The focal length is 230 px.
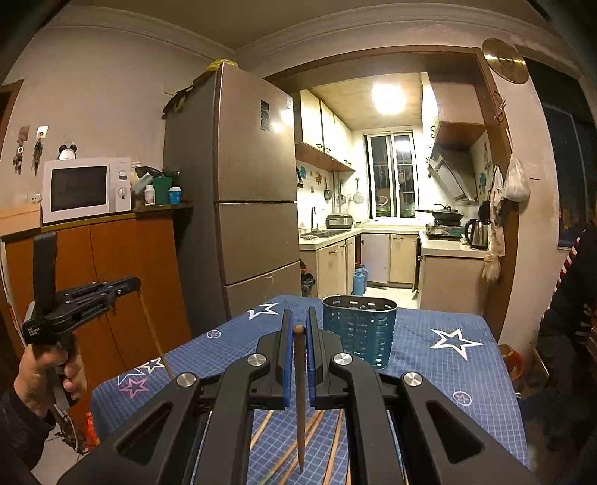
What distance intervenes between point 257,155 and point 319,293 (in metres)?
1.219

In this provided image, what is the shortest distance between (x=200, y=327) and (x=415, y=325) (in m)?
1.055

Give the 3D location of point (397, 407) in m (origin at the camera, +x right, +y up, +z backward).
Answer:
(0.035, -0.054, -0.062)

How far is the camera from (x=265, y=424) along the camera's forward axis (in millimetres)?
288

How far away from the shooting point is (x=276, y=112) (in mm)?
1086

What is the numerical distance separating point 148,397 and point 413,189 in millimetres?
3615

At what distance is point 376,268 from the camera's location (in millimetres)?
2966

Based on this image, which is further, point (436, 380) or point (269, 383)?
point (436, 380)

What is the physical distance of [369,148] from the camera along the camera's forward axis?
3.180m

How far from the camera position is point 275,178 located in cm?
113.3

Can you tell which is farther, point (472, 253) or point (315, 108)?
point (315, 108)

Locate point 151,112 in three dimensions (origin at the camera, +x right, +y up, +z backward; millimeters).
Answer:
(-906, 880, -1012)

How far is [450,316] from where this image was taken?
0.578 m

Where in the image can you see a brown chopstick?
(300, 392)

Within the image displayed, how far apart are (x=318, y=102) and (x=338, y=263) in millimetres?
1714

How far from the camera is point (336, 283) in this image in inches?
86.04

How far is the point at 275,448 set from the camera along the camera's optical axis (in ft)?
0.788

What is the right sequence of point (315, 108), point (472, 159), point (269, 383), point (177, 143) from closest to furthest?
point (269, 383), point (177, 143), point (472, 159), point (315, 108)
